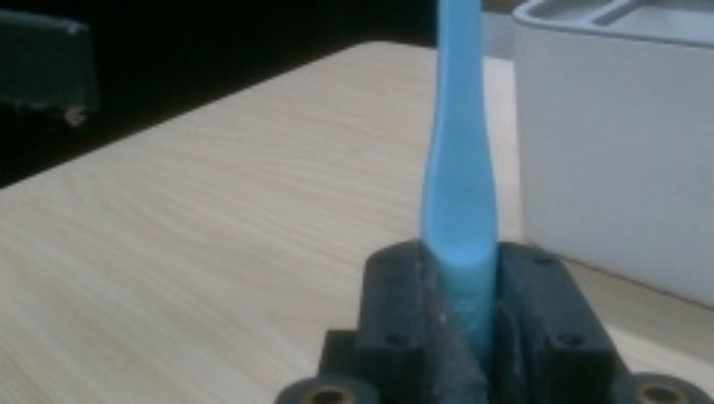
* **point (638,343) to point (95,243) straight line (cm):** 29.3
* **point (405,213) vs point (700,272) farther:** point (405,213)
* **point (685,134) vs point (7,81) depth delta (cm):** 3.7
* **depth of point (95,243) (cm):** 37.5
